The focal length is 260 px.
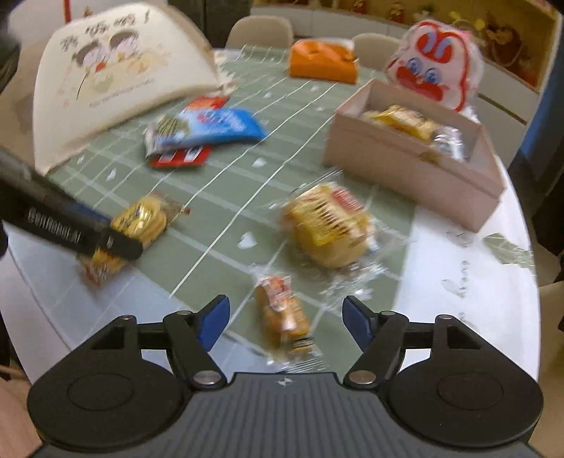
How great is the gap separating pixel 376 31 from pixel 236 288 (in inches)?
55.78

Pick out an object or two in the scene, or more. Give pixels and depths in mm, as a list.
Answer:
- rabbit bag (434, 67): 381 mm
- small orange wrapped snack (282, 314): 154 mm

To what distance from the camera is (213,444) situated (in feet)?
0.12

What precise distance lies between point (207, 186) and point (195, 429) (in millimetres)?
238

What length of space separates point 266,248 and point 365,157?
0.469 ft

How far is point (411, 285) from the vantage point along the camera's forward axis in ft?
0.63

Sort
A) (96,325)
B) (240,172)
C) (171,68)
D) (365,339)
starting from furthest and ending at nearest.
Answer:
(171,68) → (240,172) → (96,325) → (365,339)

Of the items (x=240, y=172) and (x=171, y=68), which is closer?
(x=240, y=172)

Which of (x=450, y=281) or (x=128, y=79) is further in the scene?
(x=128, y=79)

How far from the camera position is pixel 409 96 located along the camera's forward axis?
0.34 m

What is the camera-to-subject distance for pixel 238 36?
113.6cm

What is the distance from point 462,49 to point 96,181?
2.130 feet

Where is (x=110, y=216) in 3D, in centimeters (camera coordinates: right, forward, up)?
(-17.5, 22.1, 2.1)

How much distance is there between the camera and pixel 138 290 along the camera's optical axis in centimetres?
17.7

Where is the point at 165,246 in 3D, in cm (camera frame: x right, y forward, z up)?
(-10.0, 20.4, -0.8)

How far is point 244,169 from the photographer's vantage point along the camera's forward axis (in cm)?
27.2

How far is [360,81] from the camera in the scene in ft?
1.74

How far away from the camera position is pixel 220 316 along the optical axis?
115mm
